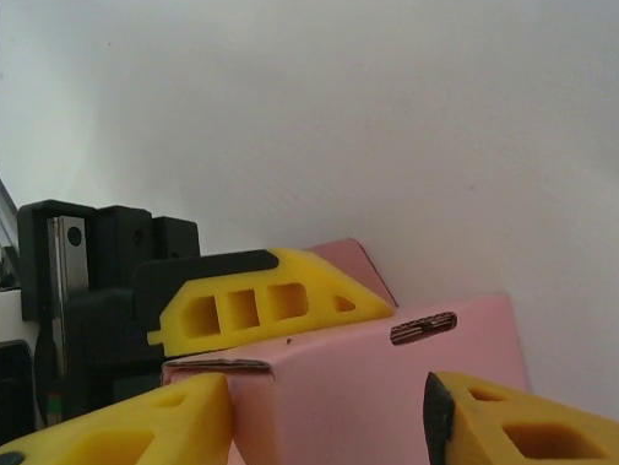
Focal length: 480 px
Judging by eye, the point at column 459, row 144 is 6.0 inches from the camera.
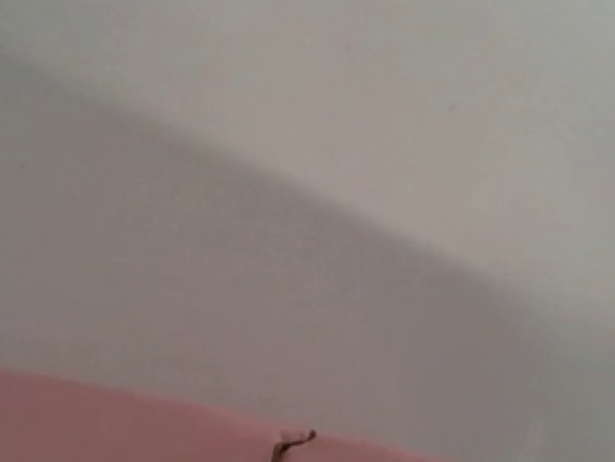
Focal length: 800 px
Judging by eye, the point at column 25, row 157 is 6.4 inches from the camera.
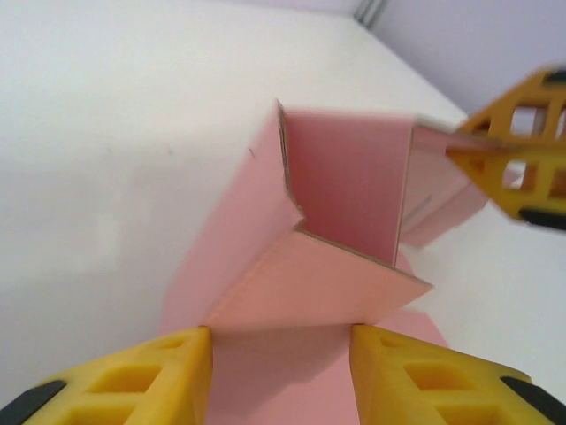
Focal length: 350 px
Judging by eye, the point at column 264, row 320 is 3.5 inches from the camera.
